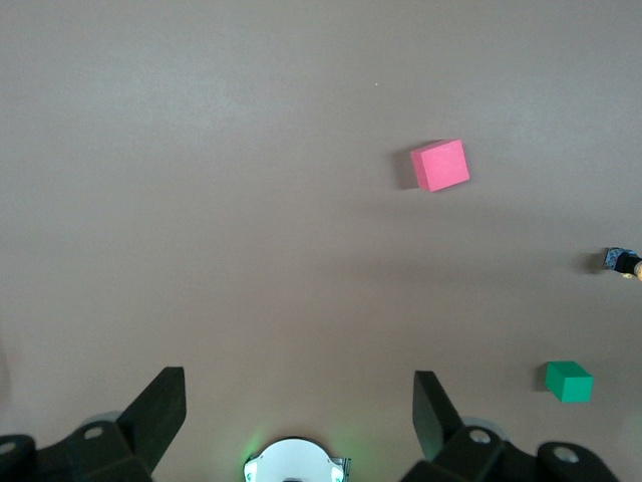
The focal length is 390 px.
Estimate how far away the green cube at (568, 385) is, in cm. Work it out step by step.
Actual span ≈ 6.9 cm
Opposite edges: (568, 362), (568, 402)
Span in the image = 402 - 362 = 40 px
Distance from the camera = focal length · actual span / span in the image = 390 · 6.9 / 40 = 67.3 cm
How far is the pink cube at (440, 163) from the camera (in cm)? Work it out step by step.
Actual span ≈ 6.4 cm
Opposite edges: (435, 143), (446, 187)
Span in the image = √((446 - 435)² + (187 - 143)²) = 45 px
Distance from the camera = focal length · actual span / span in the image = 390 · 6.4 / 45 = 55.5 cm
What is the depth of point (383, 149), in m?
0.603
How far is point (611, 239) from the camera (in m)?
0.650
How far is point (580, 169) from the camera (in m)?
0.619
